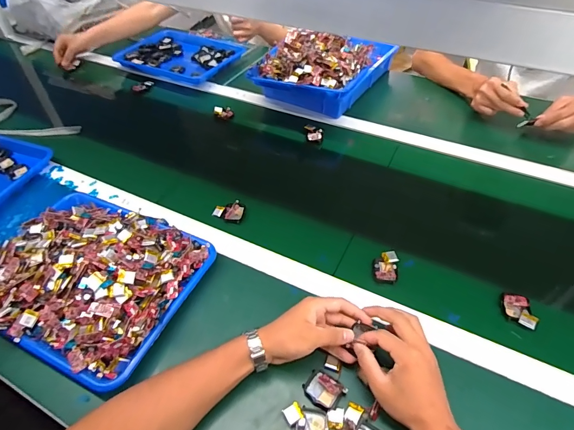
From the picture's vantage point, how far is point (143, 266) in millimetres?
524

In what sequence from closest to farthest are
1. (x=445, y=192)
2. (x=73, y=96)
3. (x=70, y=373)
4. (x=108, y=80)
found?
(x=70, y=373) → (x=445, y=192) → (x=108, y=80) → (x=73, y=96)

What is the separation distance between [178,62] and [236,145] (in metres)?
0.313

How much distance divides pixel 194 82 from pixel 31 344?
0.704 m

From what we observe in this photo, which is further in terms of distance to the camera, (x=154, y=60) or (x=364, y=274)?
(x=154, y=60)

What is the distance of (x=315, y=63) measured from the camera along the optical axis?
78.7cm

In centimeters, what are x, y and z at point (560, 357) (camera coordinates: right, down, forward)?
(36.7, 19.1, 48.3)

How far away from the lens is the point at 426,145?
31.83 inches

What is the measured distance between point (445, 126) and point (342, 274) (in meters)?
0.527

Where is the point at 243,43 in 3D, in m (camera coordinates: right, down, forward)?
(-0.135, -0.529, 1.113)

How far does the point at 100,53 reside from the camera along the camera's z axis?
3.659ft

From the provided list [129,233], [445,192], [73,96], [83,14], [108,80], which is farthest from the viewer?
[73,96]

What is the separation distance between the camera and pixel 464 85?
2.835 feet

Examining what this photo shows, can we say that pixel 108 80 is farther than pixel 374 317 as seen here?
Yes

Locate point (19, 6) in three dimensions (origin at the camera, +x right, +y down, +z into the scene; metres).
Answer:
(-0.821, -0.641, 1.115)

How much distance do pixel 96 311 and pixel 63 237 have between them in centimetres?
14.9

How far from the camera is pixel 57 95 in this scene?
1.382 metres

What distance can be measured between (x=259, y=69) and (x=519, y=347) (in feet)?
2.385

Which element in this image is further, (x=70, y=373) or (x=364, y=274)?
(x=364, y=274)

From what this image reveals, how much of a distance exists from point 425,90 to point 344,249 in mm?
595

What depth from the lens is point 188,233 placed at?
1.903ft

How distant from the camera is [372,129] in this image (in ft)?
2.755

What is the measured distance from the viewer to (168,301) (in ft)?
1.659
